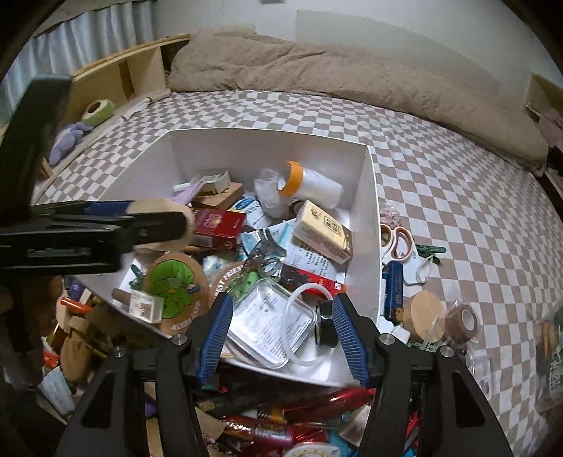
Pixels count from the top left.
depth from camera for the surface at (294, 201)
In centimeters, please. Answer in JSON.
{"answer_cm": 28.8}
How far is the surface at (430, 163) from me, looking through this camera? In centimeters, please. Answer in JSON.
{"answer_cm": 43.7}
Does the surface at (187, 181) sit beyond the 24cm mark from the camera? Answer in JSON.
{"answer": true}
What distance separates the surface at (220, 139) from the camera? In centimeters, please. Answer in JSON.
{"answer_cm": 28.4}
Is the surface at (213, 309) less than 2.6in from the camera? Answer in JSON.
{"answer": false}
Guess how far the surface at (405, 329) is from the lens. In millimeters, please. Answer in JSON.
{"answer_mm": 201}
